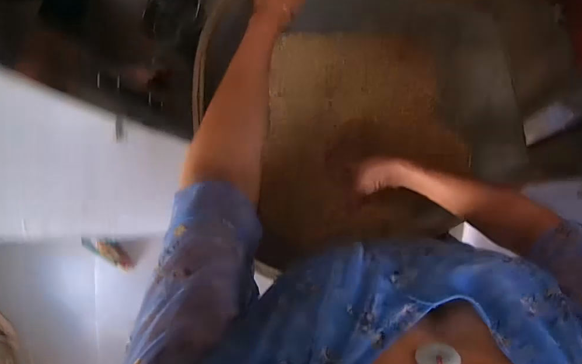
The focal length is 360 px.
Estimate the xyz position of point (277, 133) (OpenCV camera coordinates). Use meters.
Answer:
(-0.024, -0.085, 0.640)

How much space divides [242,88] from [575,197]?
520 millimetres

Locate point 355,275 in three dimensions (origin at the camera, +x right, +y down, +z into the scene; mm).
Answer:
(45, 71, 262)

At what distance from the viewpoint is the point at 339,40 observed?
2.063 ft

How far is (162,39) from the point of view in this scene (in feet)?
4.892

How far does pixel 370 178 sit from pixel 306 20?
34.9 cm

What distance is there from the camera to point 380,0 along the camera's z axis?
2.029 feet

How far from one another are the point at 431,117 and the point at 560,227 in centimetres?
32.0

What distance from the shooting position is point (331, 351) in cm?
20.0

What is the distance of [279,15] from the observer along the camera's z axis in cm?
41.1

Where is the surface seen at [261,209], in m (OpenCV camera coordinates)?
(-0.048, 0.046, 0.590)

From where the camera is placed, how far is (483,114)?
0.528 m

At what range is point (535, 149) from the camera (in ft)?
1.617

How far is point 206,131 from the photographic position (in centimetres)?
36.4

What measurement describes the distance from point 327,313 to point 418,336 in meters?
0.061

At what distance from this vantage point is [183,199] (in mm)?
304
